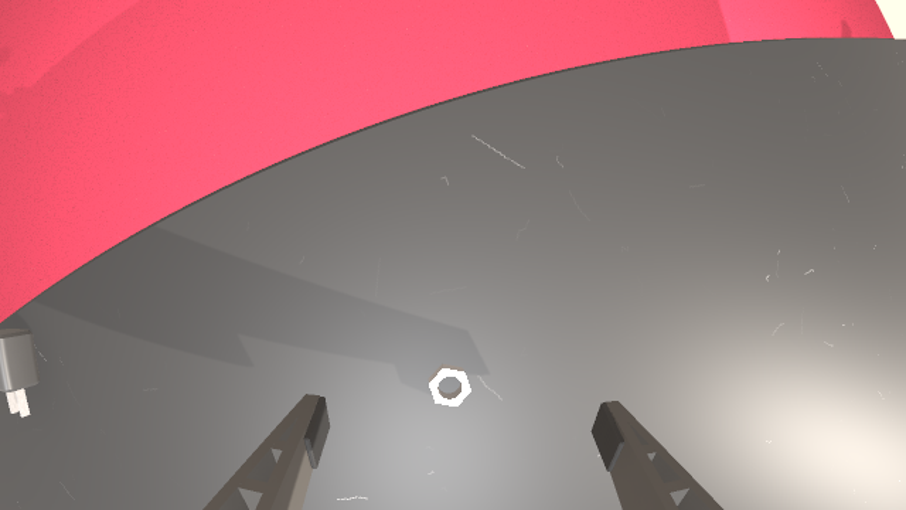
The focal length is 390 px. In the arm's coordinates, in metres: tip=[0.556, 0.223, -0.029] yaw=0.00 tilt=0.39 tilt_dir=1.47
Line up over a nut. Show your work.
Nut: at (450, 395)
Going straight down, the gripper lands at: (458, 397)
Offset right in the image ≈ -0.003 m
Offset up in the image ≈ 0.002 m
Image right, in the arm's axes = (cos(yaw), sin(yaw)) = (cos(0.00), sin(0.00)) = (1.000, 0.000)
Image up, in the arm's axes = (-sin(yaw), cos(yaw)) = (0.000, 1.000)
Move = offset right × image right + offset up × image up = -0.003 × (1.000, 0.000) + 0.002 × (0.000, 1.000) = (-0.003, 0.002) m
Goal = tip + move = (0.556, 0.223) + (-0.003, 0.002) = (0.553, 0.225) m
Length of the move = √((-0.003)² + 0.002²) = 0.004 m
Lined up already (within 0.02 m)? 0.004 < 0.02, so yes
